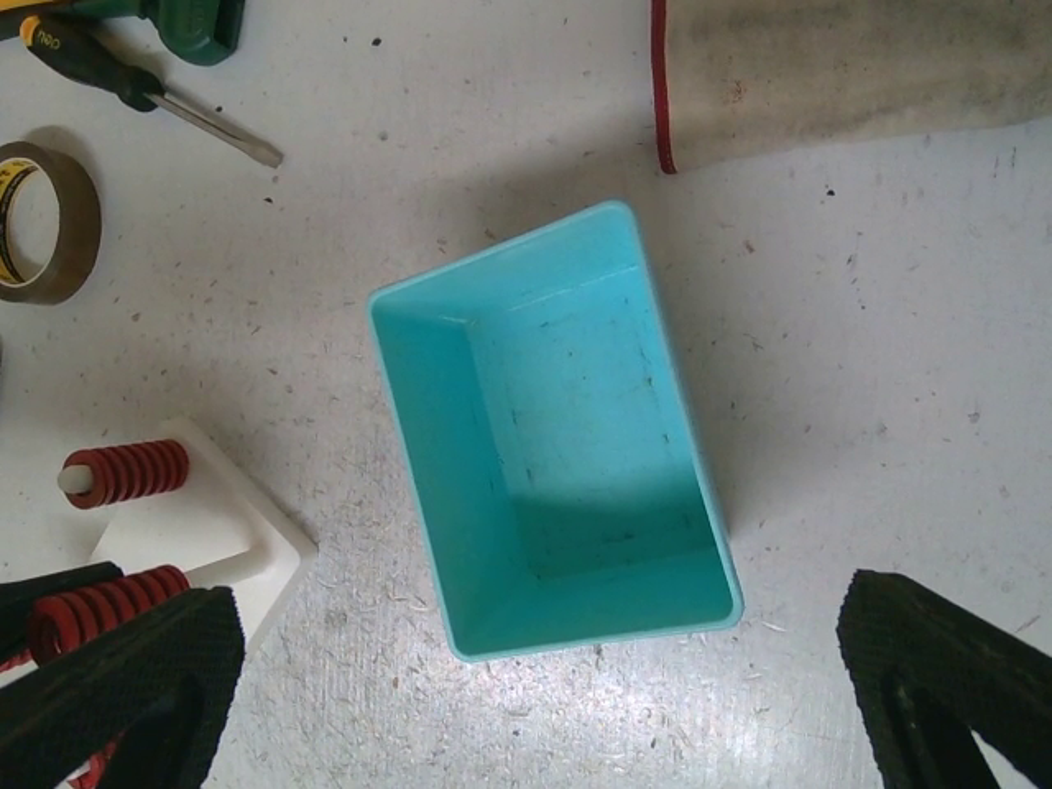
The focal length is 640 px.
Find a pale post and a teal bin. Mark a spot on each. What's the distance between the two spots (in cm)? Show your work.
Pale post: at (71, 480), depth ≈ 31.1 cm
Teal bin: at (561, 410), depth ≈ 29.0 cm
Offset in the image plane ≈ 24.2 cm
Depth offset = 31.1 - 29.0 = 2.1 cm
Total distance = sqrt(offset in the image plane^2 + depth offset^2) = sqrt(24.2^2 + 2.1^2) = 24.3 cm
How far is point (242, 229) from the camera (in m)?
0.353
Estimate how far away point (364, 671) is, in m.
0.331
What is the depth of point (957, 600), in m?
0.240
